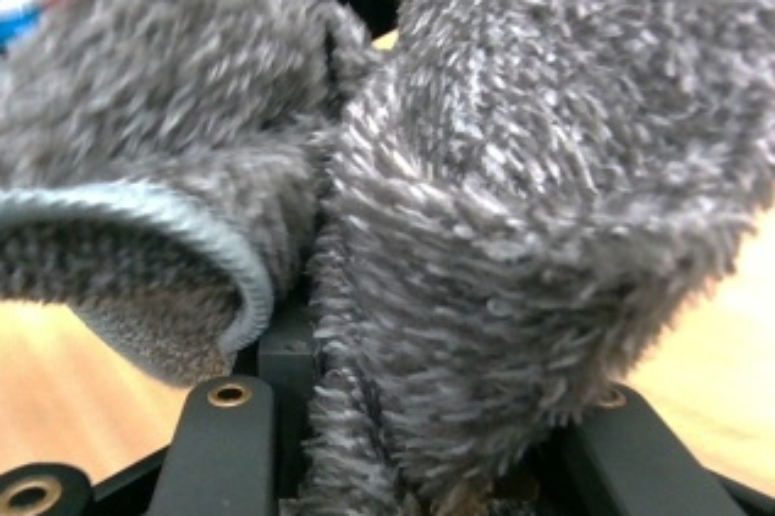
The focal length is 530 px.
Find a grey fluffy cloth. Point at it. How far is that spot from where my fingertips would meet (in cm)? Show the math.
Where the fingertips would meet: pixel (382, 319), depth ≈ 11.2 cm
Grey fluffy cloth: pixel (570, 138), depth ≈ 5.8 cm
Forward = object depth - fingertip depth = 5.8 - 11.2 = -5.4 cm
Right of the fingertips ≈ 1.6 cm
Down from the fingertips ≈ -2.4 cm
Distance = sqrt(forward^2 + right^2 + down^2) = sqrt((-5.4)^2 + 1.6^2 + (-2.4)^2) = 6.1 cm
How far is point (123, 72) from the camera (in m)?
0.085
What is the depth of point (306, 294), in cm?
8.7
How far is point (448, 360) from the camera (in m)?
0.063
